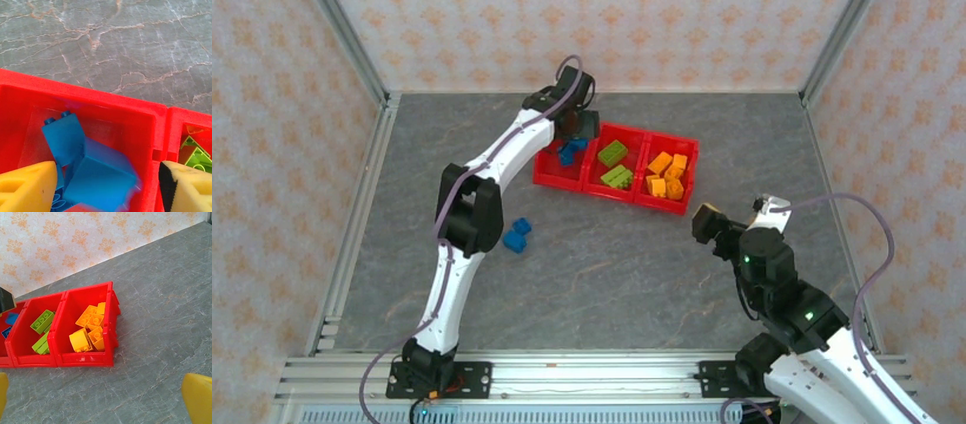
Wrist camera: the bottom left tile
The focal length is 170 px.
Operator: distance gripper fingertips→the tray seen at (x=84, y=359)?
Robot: 24.2 centimetres.
